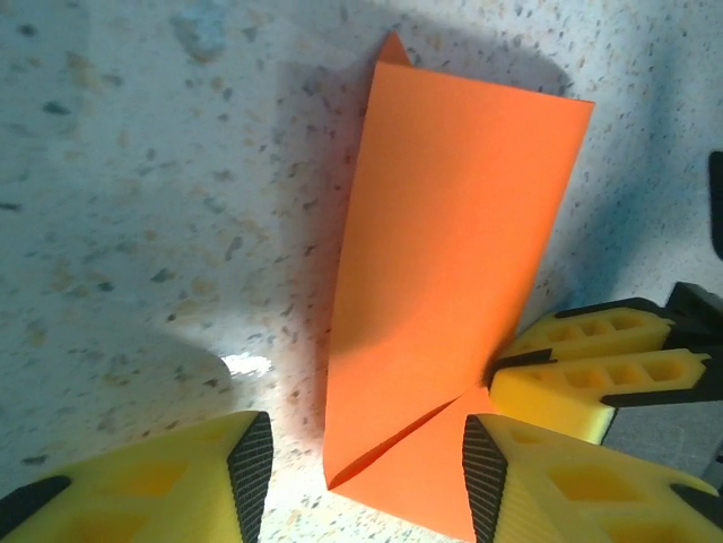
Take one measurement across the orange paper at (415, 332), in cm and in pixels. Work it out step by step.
Actual size ≈ 12.7 cm
Edges: (368, 505), (485, 83)
Size in the image = √((485 - 368)² + (505 - 83)²) = 438 px
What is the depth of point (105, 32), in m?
0.061
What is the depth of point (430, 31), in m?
0.096
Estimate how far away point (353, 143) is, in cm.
9.3
